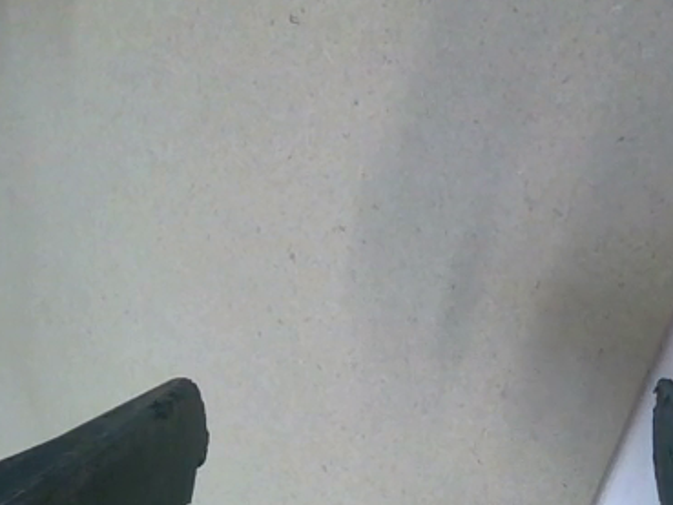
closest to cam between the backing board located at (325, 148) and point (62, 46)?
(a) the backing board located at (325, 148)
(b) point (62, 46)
(a)

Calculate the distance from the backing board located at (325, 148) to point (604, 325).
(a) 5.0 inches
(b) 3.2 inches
(b)

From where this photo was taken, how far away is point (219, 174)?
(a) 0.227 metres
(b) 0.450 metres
(a)

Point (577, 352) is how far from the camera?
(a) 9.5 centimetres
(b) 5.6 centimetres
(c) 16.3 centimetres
(c)

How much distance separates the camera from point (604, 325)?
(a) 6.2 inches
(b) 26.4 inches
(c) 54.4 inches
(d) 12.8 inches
(a)

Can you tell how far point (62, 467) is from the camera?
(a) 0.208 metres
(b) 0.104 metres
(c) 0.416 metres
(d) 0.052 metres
(b)

